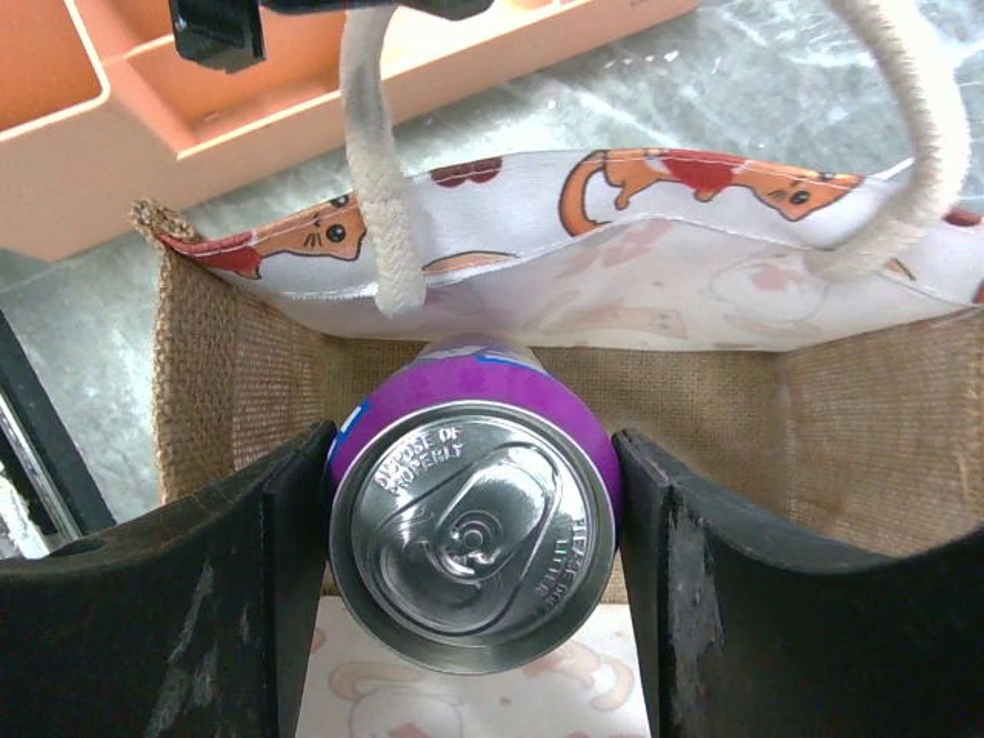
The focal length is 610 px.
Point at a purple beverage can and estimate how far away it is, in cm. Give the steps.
Location: (472, 477)
Endpoints: (362, 623), (583, 403)
Span in the image = √((583 − 362)² + (623 − 403)²) = 312 px
Actual span ≈ 6.2 cm
Depth = focal length × actual span / span in the image = 610 × 6.2 / 312 = 12.1 cm
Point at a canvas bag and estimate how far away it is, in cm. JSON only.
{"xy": [684, 257], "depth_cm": 17.2}
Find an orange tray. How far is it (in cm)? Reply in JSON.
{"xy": [111, 119], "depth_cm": 18.9}
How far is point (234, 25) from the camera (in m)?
0.09
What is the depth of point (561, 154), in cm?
13.1
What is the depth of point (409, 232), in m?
0.13
